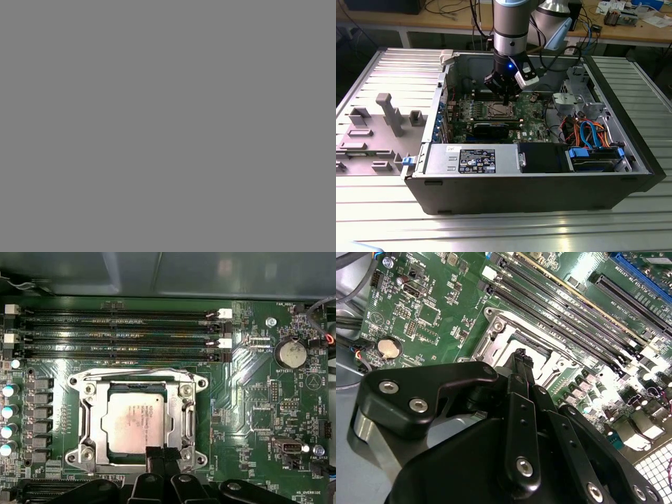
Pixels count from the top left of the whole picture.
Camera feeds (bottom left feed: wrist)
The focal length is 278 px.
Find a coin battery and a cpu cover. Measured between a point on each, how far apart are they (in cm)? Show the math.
Coin battery: pixel (290, 353), depth: about 20.1 cm
Cpu cover: pixel (96, 425), depth: about 19.6 cm
Difference in the image plane: about 14.9 cm
Depth difference = 20.1 - 19.6 = 0.5 cm
Distance = sqrt(difference in the image plane^2 + depth difference^2) = sqrt(14.9^2 + 0.5^2) = 14.9 cm
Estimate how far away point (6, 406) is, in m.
0.195
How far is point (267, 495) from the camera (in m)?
0.097
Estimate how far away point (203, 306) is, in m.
0.206
